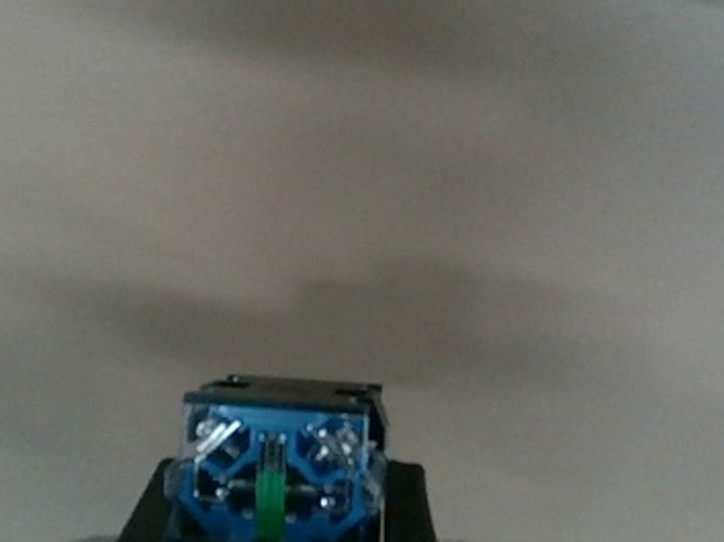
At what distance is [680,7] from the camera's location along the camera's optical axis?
0.529ft

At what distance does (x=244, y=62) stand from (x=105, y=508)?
144 mm

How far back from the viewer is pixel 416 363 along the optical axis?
0.21 meters

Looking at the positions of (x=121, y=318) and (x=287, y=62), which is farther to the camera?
(x=121, y=318)

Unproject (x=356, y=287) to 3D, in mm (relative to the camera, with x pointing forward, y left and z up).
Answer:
(198, 1, -4)

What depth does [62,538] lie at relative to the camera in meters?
0.25

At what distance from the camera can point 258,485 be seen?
0.477 feet

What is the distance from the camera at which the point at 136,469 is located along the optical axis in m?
0.23

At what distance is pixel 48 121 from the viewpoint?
18.4 cm

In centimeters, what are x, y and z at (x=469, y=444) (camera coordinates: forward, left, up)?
(21.8, -2.9, -4.7)

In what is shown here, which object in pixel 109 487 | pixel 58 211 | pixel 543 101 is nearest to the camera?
pixel 543 101

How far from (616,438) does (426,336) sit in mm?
59

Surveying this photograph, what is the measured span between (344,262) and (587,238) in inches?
2.29

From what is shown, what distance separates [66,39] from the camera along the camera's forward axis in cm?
17.4

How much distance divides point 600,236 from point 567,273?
12mm

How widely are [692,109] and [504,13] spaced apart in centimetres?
4.7

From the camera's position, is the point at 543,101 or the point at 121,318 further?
the point at 121,318

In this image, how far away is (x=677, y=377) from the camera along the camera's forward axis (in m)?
0.20

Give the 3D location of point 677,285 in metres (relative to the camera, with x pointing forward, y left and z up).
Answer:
(0.191, -0.076, -0.003)

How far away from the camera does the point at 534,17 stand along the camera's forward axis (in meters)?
0.16

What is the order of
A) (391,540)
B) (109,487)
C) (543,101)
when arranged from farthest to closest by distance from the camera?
(109,487) > (543,101) > (391,540)

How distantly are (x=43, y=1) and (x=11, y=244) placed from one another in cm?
6.4

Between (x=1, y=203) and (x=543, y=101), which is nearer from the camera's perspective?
(x=543, y=101)
